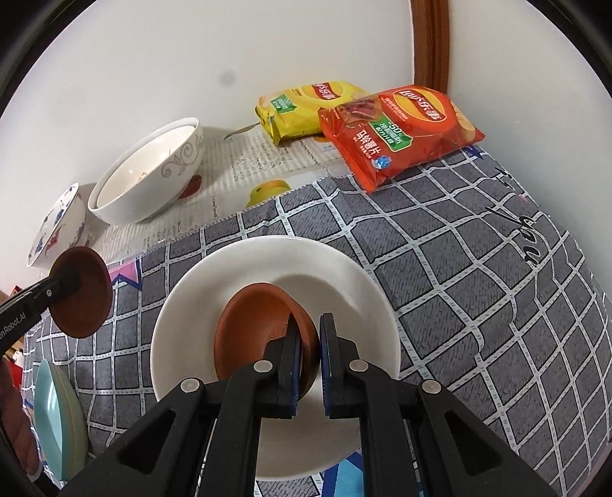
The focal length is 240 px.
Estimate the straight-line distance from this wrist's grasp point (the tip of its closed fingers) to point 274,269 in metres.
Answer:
0.038

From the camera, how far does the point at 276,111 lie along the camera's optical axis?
25.3 centimetres

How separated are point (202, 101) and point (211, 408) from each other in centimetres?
41.7

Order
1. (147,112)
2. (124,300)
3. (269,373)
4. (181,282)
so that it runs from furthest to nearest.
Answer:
(147,112) → (124,300) → (181,282) → (269,373)

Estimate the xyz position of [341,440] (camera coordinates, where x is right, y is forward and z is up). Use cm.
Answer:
(1.3, 7.6, -7.4)

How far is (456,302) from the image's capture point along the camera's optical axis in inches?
5.52

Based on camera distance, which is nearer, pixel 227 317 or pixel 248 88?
pixel 227 317

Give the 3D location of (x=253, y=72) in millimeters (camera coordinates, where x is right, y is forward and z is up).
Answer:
(-94, 288, 310)

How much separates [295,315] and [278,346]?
1.8cm

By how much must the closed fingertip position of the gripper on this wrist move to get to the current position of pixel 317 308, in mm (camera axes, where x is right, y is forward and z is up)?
(3, 1, 10)

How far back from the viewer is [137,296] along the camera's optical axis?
19.1 centimetres

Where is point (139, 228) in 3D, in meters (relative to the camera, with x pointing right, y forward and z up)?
(-0.229, 0.253, 0.044)

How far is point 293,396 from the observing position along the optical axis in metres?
0.068

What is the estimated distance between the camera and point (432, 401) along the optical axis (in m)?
0.057

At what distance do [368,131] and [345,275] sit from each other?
0.509 ft

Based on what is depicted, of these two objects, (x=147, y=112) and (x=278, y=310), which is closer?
(x=278, y=310)

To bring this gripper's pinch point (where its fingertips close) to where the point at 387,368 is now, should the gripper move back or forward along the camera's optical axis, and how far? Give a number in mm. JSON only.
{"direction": "back", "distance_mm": 42}

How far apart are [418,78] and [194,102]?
44.6 centimetres

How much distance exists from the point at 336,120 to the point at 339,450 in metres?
0.265

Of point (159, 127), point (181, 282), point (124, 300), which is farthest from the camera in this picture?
point (159, 127)

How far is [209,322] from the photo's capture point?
127 millimetres

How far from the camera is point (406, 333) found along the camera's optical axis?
14.2 cm

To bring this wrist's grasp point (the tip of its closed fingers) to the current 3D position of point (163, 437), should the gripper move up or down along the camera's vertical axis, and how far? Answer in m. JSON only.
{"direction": "down", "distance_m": 0.017}

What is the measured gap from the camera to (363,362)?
79mm

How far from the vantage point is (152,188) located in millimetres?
204

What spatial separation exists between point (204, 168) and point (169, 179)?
3.64 inches

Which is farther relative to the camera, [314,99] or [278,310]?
[314,99]
